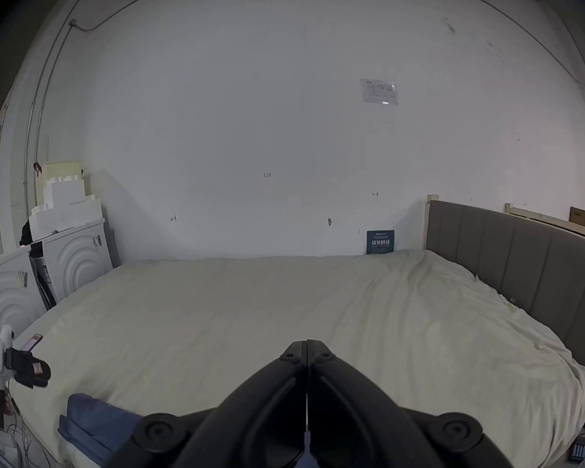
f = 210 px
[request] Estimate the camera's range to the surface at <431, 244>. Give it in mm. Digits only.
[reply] 1027
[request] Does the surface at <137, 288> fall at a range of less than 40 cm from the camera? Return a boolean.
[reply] false
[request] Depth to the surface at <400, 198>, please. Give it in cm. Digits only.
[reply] 116.3
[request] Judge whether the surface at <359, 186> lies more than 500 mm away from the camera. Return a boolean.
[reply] true
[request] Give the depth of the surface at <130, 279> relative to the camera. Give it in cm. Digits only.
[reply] 93.1
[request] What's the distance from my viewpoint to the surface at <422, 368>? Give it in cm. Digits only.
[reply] 33.6
